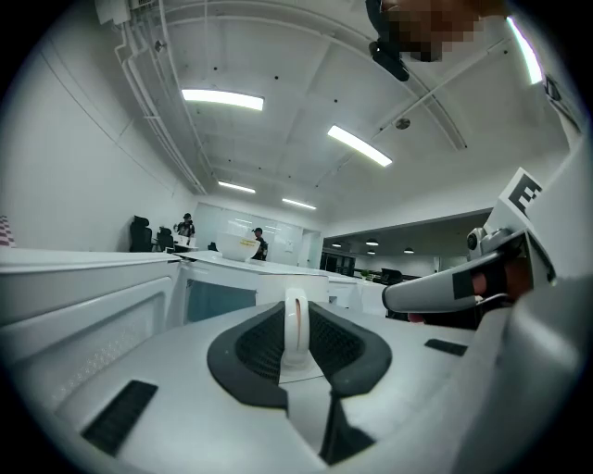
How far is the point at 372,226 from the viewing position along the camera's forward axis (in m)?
3.557

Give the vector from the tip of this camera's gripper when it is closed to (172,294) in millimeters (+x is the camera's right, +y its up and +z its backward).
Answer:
(-170, -26, -31)

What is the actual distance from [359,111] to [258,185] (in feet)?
14.608

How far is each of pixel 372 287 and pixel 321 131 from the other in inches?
132.53

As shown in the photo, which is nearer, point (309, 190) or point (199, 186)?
point (199, 186)

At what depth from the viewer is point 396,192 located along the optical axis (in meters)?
2.920

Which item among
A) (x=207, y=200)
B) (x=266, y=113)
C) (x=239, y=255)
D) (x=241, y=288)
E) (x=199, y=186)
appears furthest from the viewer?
(x=207, y=200)

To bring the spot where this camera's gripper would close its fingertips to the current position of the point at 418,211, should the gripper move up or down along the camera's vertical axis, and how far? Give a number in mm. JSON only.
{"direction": "up", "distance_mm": 539}

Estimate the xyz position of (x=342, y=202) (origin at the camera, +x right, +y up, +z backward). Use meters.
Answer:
(1.725, 1.203, -4.969)

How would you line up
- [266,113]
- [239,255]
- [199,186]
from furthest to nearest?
1. [199,186]
2. [266,113]
3. [239,255]

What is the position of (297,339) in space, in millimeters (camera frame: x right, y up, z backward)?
(2, -80, -92)

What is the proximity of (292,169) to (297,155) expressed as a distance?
0.786 meters

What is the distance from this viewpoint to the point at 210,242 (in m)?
4.738

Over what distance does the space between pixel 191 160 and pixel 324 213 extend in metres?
5.207

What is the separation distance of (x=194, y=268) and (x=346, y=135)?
225.1cm

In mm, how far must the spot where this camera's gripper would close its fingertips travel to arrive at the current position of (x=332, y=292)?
178

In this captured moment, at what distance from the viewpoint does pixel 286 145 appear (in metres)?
3.276

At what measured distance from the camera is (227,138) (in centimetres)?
317.6

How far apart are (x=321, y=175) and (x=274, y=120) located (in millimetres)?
2276

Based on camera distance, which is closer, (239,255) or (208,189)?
(239,255)

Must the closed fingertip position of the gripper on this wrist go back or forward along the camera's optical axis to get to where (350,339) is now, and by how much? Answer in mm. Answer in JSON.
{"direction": "back", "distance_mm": 49}

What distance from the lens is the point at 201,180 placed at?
4297mm

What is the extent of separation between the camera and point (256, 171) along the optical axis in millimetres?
4612

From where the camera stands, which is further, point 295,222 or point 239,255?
point 295,222

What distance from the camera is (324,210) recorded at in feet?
19.265

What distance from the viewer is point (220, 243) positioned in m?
0.250

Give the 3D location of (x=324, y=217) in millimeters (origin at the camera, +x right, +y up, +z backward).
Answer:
(1247, 759, -5917)
